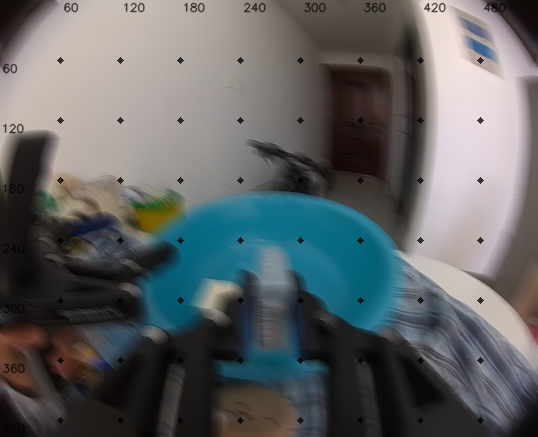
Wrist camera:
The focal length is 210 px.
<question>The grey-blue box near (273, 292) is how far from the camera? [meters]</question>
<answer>About 0.095 meters from the camera.</answer>
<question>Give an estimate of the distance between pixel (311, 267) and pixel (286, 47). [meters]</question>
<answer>Just about 2.296 meters.</answer>
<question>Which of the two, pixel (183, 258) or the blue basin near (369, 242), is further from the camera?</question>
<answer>Pixel (183, 258) lies farther out.</answer>
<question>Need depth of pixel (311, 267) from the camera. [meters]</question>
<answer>That's 0.349 meters.</answer>
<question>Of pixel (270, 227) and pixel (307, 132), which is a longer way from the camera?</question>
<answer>Pixel (307, 132) lies farther out.</answer>
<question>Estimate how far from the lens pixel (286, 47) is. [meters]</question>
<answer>Roughly 1.570 meters.</answer>
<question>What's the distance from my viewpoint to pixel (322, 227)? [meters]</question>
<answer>Roughly 0.361 meters.</answer>
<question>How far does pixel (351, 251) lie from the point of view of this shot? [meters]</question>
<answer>Approximately 0.301 meters.</answer>
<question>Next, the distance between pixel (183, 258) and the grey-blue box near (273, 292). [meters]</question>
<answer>About 0.263 meters apart.</answer>
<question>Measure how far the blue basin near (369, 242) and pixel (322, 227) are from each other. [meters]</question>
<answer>Looks like 0.107 meters.</answer>
